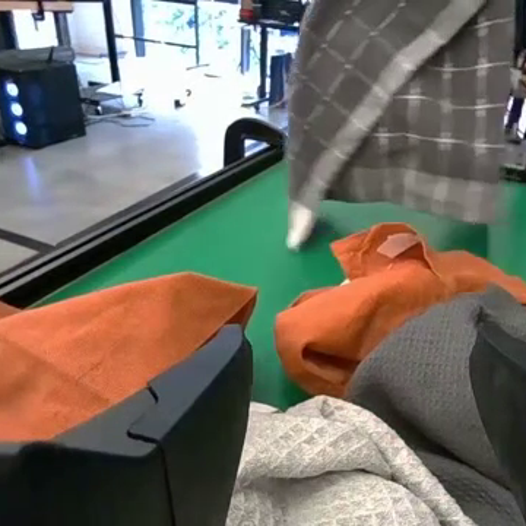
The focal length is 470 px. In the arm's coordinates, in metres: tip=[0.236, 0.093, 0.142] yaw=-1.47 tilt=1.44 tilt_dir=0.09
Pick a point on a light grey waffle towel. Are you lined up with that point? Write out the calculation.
Light grey waffle towel: at (326, 460)
Where the gripper would land if it went straight down: below the image
Offset right in the image ~ 0.001 m
Offset up in the image ~ 0.051 m
Image right, in the arm's axes = (cos(yaw), sin(yaw)) = (cos(-1.47), sin(-1.47)) = (0.101, -0.995)
Image up, in the arm's axes = (-sin(yaw), cos(yaw)) = (0.995, 0.101)
Move = offset right * image right + offset up * image up = 0.001 * (0.101, -0.995) + 0.051 * (0.995, 0.101) = (0.051, 0.004) m
Target = tip + move = (0.236, 0.093) + (0.051, 0.004) = (0.287, 0.097) m
Length of the move = sqrt(0.051**2 + 0.004**2) = 0.051 m
Lined up (within 0.02 m)? 0.051 >= 0.02, so no
